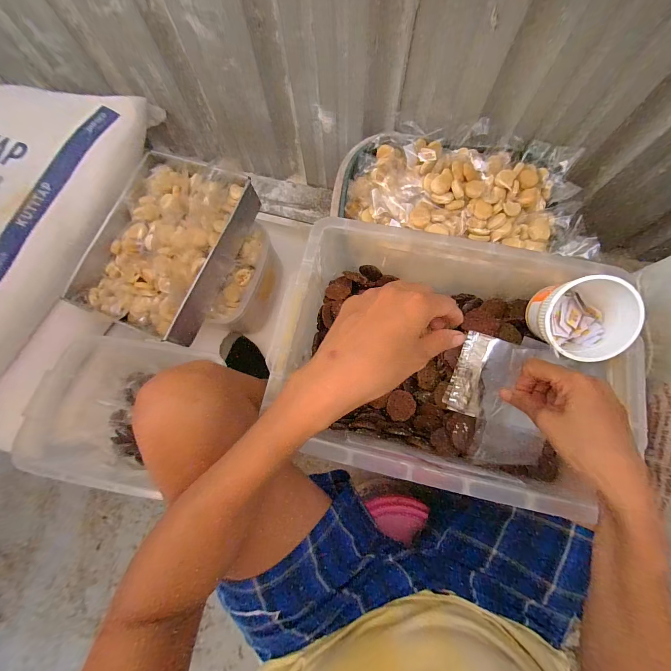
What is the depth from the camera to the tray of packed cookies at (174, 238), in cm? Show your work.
Edge pixels: (216, 167), (135, 329)
Physical size across the view ≈ 33.9 cm
Size in the image = √((216 − 135)² + (329 − 167)²) = 181 px
Focal length ≈ 290 px
Distance = focal length × physical size ÷ size in the image = 290 × 33.9 ÷ 181 = 54.3 cm
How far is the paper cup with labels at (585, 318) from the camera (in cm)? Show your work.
Edge pixels: (525, 318), (645, 318)
Physical size across the view ≈ 14.5 cm
Size in the image = 645 − 525 = 120 px
Distance = focal length × physical size ÷ size in the image = 290 × 14.5 ÷ 120 = 35.0 cm
